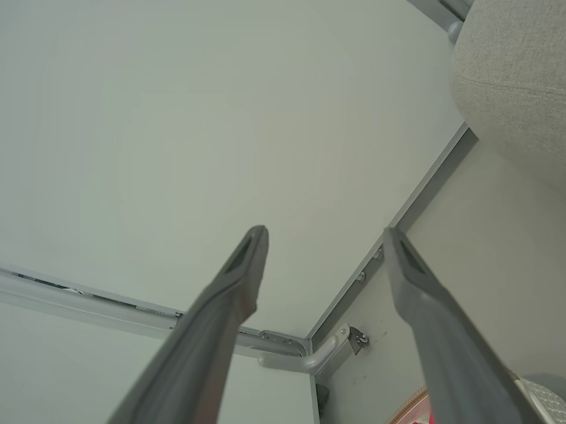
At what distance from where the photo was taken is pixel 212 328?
0.074 meters

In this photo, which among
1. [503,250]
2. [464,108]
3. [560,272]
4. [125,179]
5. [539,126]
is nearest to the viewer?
[539,126]

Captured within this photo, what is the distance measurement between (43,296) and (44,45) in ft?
1.818

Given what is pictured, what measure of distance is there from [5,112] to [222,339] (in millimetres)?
783

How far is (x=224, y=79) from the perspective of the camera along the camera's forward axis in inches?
23.25

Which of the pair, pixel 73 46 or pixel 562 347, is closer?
pixel 562 347

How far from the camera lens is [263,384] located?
0.773 meters

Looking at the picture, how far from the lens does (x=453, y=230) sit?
63.9cm

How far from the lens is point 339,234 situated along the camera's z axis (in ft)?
2.538

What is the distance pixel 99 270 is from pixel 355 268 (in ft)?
2.290

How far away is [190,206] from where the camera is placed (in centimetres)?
72.6

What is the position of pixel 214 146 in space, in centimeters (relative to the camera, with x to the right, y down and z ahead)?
(-14.9, -14.4, 65.7)

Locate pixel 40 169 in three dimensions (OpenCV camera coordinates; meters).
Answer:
(-0.521, -0.091, 0.663)

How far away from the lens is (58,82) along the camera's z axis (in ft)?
1.904

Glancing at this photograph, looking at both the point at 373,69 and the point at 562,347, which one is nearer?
the point at 562,347

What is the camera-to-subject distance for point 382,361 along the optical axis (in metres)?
0.710

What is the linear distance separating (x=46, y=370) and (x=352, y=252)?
2.402ft

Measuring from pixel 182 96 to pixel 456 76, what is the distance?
50.2 cm

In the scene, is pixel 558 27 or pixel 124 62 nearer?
pixel 558 27

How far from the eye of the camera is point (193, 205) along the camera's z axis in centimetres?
72.4

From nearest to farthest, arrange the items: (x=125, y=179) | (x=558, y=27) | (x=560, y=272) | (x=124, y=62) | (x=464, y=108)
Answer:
(x=558, y=27) < (x=464, y=108) < (x=560, y=272) < (x=124, y=62) < (x=125, y=179)

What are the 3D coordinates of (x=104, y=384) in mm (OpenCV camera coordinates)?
(-377, 365, 636)

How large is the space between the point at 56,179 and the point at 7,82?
20.4cm
